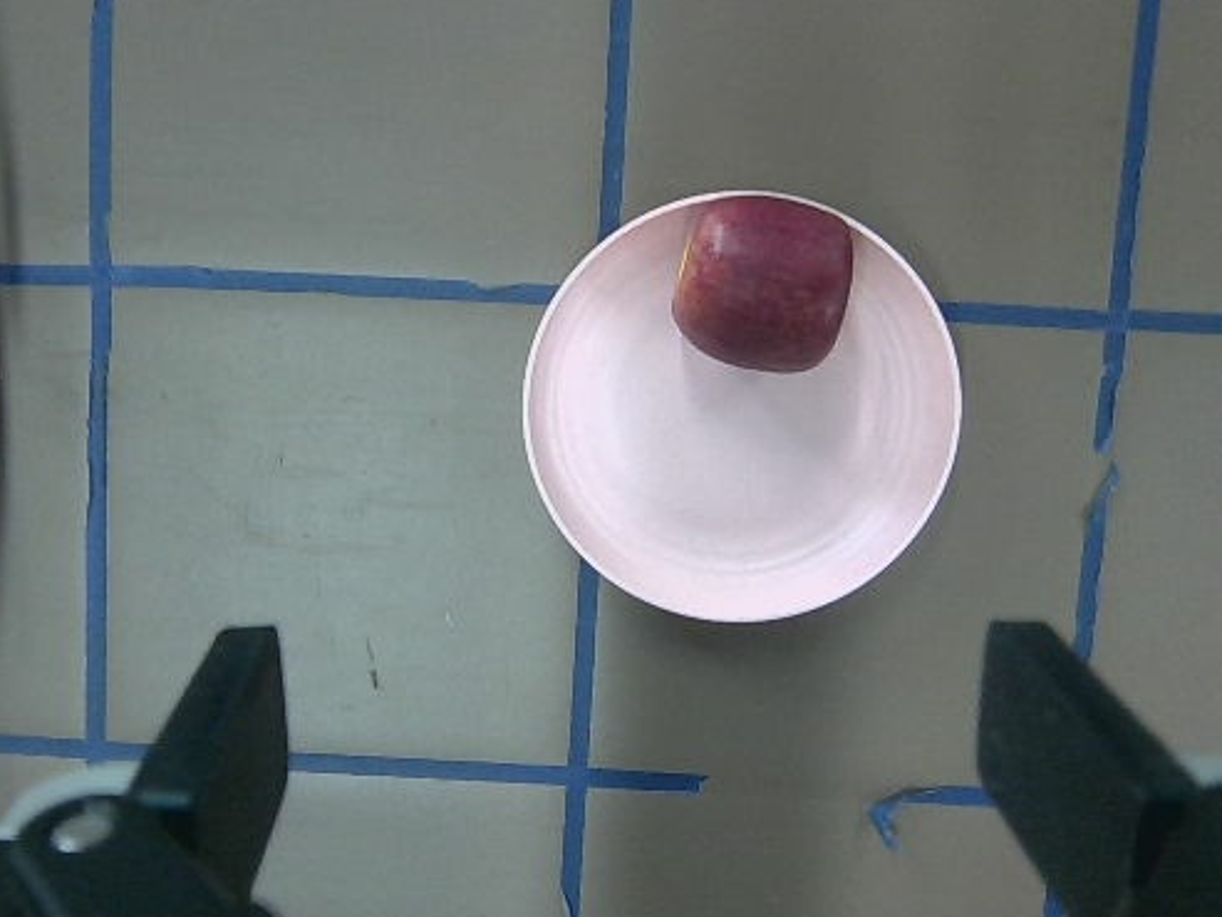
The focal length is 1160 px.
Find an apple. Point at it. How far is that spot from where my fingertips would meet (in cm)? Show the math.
Where the fingertips would meet: pixel (629, 656), depth ≈ 15.9 cm
Apple: pixel (764, 268), depth ≈ 46.5 cm
Forward = object depth − fingertip depth = 46.5 − 15.9 = 30.6 cm
Right of the fingertips ≈ 7.6 cm
Down from the fingertips ≈ -8.1 cm
Straight-line distance = √(forward² + right² + down²) = √(30.6² + 7.6² + (-8.1)²) = 32.6 cm
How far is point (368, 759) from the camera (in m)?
0.576
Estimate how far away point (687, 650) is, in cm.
56.7
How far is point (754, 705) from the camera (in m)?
0.569
